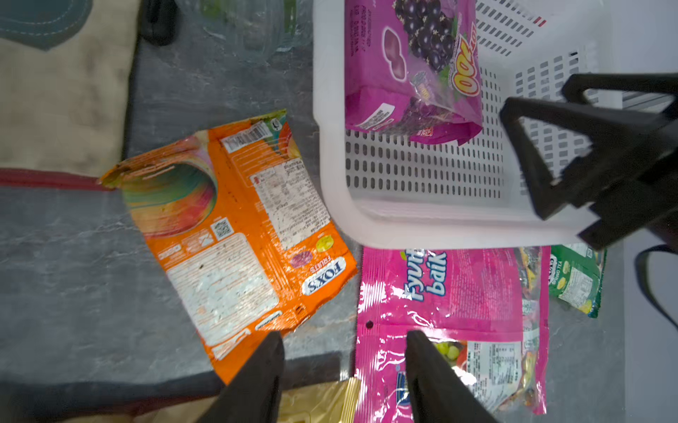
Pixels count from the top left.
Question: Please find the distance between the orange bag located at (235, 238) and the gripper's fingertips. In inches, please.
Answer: 4.4 in

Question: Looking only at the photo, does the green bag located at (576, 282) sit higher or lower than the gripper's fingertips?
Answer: higher

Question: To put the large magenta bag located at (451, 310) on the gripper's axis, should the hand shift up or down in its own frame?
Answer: down

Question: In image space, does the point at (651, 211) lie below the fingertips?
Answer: no

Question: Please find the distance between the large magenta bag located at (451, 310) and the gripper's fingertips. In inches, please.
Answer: 7.6 in

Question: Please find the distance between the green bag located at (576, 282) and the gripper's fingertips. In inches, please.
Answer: 17.3 in

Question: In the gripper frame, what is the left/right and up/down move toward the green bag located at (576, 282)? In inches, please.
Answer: right: 13.8 in / down: 6.4 in

